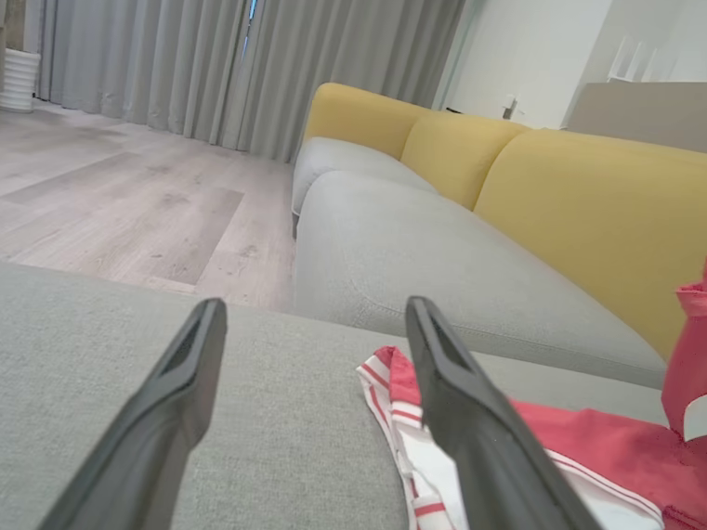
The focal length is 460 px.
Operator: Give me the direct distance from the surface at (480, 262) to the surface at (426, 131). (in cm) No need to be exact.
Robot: 180 centimetres
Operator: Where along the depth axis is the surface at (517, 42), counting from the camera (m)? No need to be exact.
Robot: 2.45 metres
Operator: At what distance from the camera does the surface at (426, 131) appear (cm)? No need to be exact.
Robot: 249 centimetres
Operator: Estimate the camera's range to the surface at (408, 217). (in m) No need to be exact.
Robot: 1.07 metres
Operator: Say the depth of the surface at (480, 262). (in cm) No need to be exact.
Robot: 85 centimetres
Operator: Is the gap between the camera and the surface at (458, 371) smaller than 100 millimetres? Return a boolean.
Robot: true
